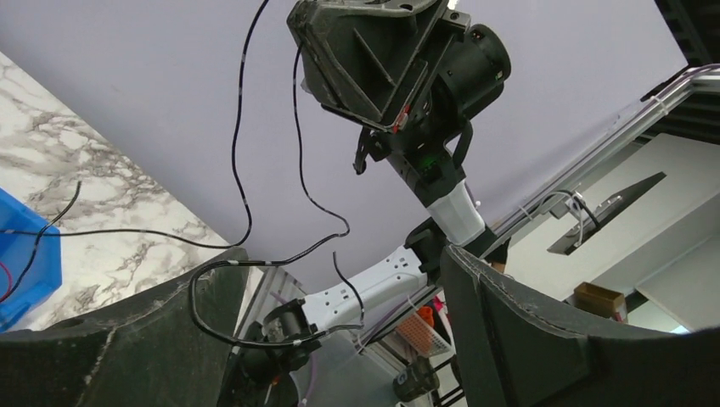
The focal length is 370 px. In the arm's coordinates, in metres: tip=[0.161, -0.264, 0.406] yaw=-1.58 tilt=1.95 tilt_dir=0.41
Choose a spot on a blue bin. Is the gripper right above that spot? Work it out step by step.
Blue bin: at (41, 283)
Spot straight below the gripper: below the picture
Error right in the picture: about -0.142 m
Error up in the picture: about 0.213 m
Picture right, in the arm's axes = (cos(yaw), sin(yaw)) = (cos(-1.58), sin(-1.58)) = (-0.009, -1.000)
Picture up, in the arm's axes = (-sin(yaw), cos(yaw)) = (1.000, -0.009)
Move = error right * picture right + error up * picture up = -0.142 * (-0.009, -1.000) + 0.213 * (1.000, -0.009) = (0.214, 0.140) m
Goal = tip + move = (0.161, -0.264) + (0.214, 0.140) = (0.375, -0.124) m
Distance to move = sqrt(0.214^2 + 0.140^2) = 0.256 m
Lined up (within 0.02 m)? 0.256 >= 0.02, so no
